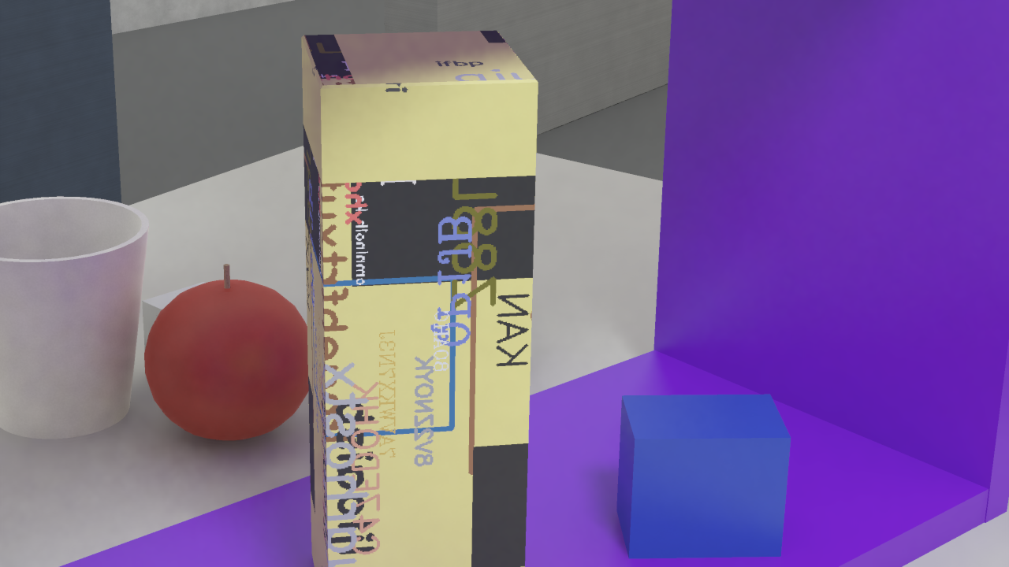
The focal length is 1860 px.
> Depth reading at the block at <701, 476>, in m?
0.662 metres
> Depth reading at pixel <794, 127>, in m?
0.761 metres
> Depth reading at pixel <615, 202>, in m?
1.099 metres
> Depth reading at the box at <418, 297>, in m?
0.573 metres
> Depth reading at pixel <836, 507>, in m?
0.713 metres
> Depth reading at the cup at <68, 313>, in m?
0.762 metres
> How far is pixel <885, 512> from where the picture was taken, in m?
0.710 metres
> Report the depth value at pixel <743, 360>. Report lengths in m.
0.813 metres
